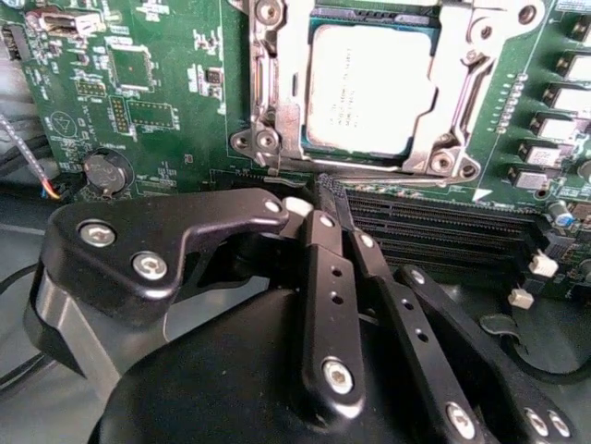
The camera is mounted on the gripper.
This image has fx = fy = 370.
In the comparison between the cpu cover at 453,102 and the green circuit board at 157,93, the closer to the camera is the cpu cover.
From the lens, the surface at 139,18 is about 13.3cm away.
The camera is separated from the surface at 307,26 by 12.0cm.
